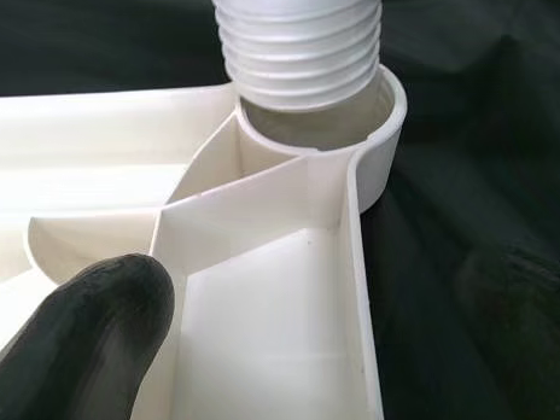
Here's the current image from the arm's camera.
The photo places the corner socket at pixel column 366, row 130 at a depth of 182 millimetres.
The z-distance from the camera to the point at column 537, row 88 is 242 millimetres.
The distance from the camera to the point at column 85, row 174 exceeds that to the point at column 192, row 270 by 39 millimetres.
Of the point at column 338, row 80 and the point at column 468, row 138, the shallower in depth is the point at column 338, row 80.
